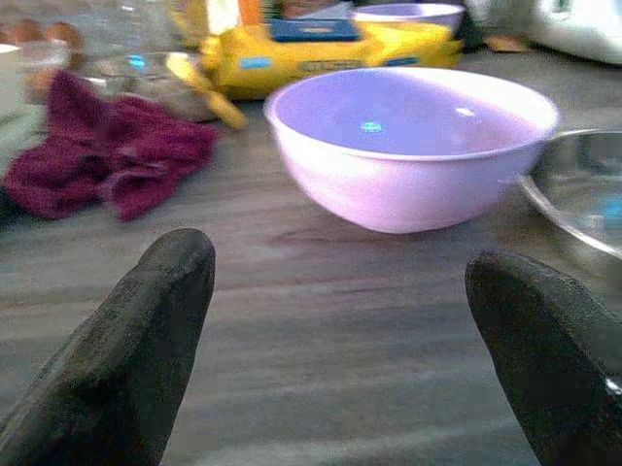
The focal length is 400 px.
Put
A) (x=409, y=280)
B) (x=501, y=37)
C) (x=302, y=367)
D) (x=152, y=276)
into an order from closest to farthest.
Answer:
(x=152, y=276) < (x=302, y=367) < (x=409, y=280) < (x=501, y=37)

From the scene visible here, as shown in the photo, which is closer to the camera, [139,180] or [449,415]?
[449,415]

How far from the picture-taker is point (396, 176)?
0.159m

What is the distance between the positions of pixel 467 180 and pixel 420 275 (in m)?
0.053

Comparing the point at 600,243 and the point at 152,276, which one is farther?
the point at 600,243

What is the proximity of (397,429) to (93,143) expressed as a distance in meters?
0.256

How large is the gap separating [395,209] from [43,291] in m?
0.175

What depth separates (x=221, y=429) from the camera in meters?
0.135

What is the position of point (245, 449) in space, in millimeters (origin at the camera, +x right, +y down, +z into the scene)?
(-23, 71, 130)

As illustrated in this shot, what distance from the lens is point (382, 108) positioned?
0.254 metres

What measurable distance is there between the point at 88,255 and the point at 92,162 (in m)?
0.079

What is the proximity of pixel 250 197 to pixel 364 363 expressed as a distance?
0.141 metres

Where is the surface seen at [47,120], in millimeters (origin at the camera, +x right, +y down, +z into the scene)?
(-187, -80, 276)

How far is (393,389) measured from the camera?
0.145m

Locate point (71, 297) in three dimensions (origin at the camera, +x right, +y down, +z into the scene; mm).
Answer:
(-117, 30, 191)

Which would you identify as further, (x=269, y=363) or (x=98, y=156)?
(x=98, y=156)

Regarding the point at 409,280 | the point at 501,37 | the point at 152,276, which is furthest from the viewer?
the point at 501,37

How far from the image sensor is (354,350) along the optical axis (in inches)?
6.25

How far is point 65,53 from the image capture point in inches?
18.78

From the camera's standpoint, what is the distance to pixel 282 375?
15.1 cm

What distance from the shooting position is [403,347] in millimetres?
159

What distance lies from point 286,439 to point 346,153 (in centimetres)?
10.6

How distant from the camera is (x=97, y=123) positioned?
0.921 feet
